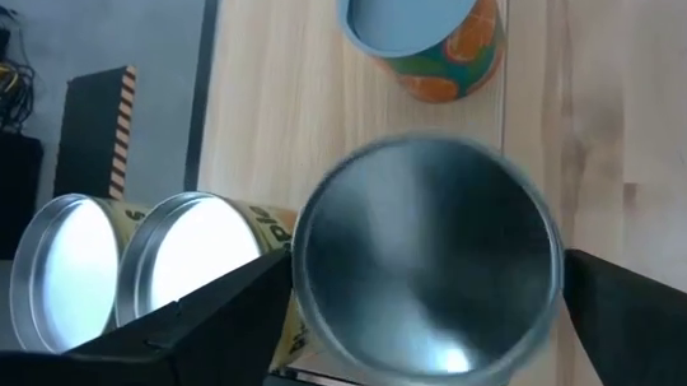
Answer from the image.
Query: How far do I need to slide sideways to line up with the can @ column 79, row 229 in inches?
Result: Left 5.5 inches
Query: How deep is the can @ column 79, row 229 relative to the fingertips, in the gripper's pointing direction in inches?
Result: 2.2 inches
